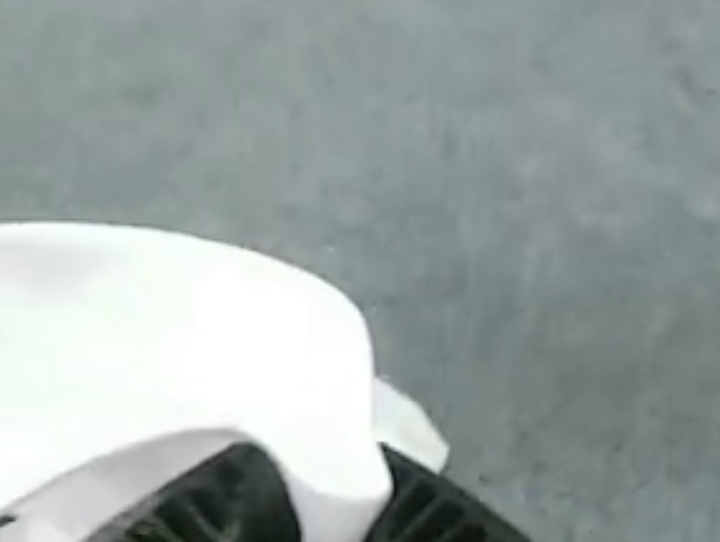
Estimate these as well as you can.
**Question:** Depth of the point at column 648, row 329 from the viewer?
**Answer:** It's 31.9cm away.

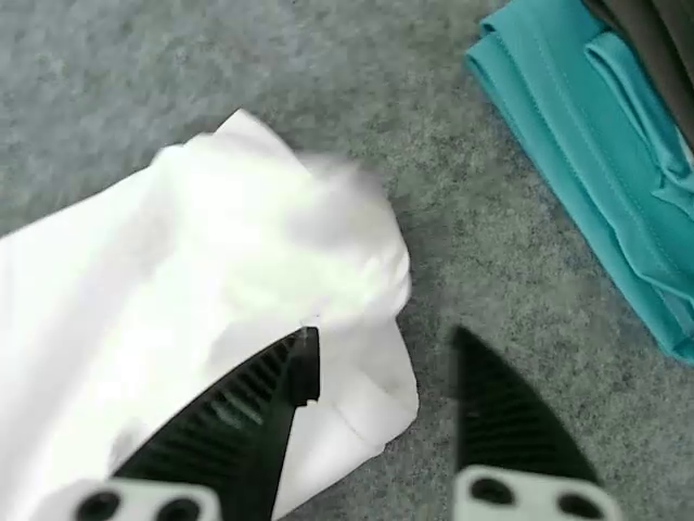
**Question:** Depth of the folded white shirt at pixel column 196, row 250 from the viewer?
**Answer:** It's 16.6cm away.

